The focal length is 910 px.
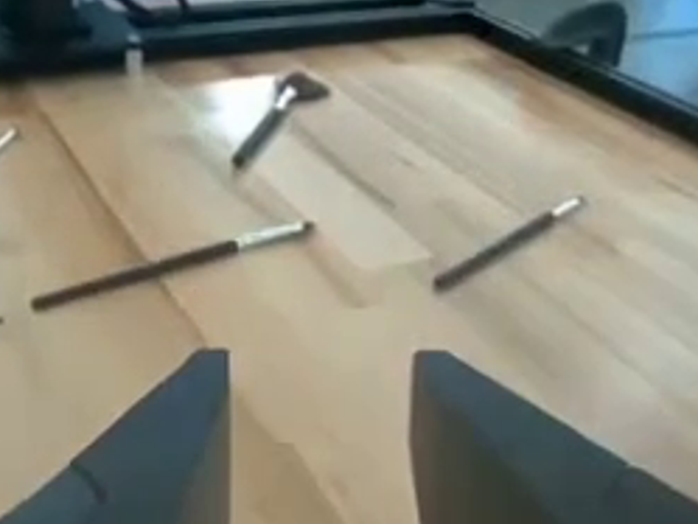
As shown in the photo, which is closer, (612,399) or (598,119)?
(612,399)

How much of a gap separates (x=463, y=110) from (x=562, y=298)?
232 millimetres

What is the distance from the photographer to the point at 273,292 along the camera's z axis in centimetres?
41.7

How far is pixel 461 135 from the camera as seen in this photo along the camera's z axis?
599mm

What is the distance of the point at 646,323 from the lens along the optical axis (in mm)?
433

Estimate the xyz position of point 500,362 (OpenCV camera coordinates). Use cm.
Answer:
(6.2, 4.2, 39.3)

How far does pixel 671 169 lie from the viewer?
1.935 feet

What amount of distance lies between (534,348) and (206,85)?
326 mm

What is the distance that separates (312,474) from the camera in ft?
1.052

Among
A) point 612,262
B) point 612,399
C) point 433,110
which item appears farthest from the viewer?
point 433,110

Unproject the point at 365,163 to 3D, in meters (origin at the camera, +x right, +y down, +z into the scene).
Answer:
(0.008, -0.058, 0.546)

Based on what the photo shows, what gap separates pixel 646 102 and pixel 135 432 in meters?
0.634

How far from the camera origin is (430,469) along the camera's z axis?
0.100 meters

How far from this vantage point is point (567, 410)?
1.217ft

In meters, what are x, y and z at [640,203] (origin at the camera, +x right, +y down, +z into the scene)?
(0.164, -0.034, 0.541)

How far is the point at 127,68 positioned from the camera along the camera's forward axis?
635mm

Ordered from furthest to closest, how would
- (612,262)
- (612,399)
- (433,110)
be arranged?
(433,110) > (612,262) > (612,399)

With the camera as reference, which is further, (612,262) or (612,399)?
(612,262)

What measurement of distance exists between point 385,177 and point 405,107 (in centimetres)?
11.2

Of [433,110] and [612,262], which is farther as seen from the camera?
[433,110]

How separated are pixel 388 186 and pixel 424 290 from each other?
106 mm

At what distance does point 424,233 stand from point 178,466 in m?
0.413

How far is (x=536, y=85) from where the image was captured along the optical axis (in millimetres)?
695
